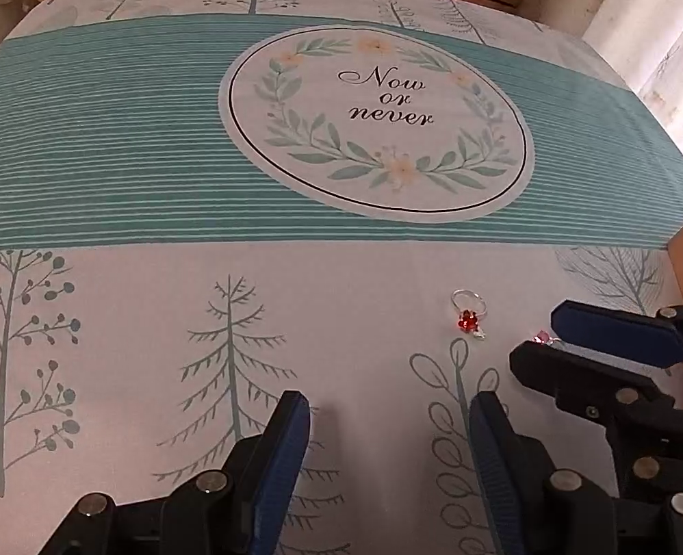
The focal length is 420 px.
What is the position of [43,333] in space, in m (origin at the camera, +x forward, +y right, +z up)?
(0.138, -0.122, -0.022)

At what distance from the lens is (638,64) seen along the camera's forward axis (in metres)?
0.50

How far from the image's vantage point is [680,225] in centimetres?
24.8

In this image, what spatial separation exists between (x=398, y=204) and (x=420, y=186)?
0.065 feet

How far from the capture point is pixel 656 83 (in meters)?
0.43

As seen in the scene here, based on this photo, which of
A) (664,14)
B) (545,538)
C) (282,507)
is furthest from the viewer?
(664,14)

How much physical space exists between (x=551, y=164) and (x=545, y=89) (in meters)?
0.11

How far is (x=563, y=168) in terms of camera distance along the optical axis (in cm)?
24.7

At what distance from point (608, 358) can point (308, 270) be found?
144 millimetres

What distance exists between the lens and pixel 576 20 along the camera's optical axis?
1.880 feet

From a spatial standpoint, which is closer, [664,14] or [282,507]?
[282,507]

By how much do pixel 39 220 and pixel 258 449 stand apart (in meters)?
0.16

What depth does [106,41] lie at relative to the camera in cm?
24.9

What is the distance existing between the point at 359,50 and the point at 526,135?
135 millimetres

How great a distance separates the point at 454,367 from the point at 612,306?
107 mm

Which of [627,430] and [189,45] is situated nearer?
[627,430]

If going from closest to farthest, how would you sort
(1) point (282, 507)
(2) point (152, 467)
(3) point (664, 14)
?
1. (1) point (282, 507)
2. (2) point (152, 467)
3. (3) point (664, 14)

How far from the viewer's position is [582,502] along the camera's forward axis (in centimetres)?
6.1

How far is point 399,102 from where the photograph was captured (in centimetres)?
24.9

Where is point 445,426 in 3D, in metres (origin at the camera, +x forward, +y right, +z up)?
(0.146, 0.038, -0.056)

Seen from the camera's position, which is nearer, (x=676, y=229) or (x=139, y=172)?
(x=139, y=172)

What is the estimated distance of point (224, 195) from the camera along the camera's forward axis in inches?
7.36

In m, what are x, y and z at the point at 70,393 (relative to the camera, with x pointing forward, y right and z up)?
(0.129, -0.103, -0.042)
